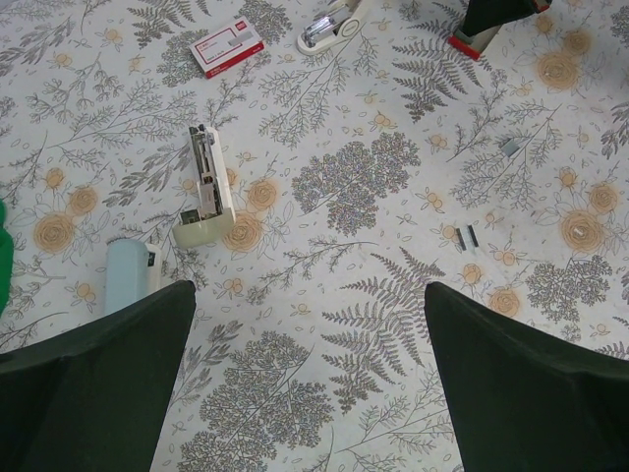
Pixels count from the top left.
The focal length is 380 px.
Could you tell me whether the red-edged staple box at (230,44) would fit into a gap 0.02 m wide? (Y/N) N
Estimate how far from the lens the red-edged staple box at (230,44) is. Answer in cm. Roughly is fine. 39 cm
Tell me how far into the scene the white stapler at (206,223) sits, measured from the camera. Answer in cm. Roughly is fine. 25 cm
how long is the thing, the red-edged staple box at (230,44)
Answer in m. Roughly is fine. 0.07 m
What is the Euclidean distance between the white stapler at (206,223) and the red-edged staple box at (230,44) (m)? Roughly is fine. 0.24 m
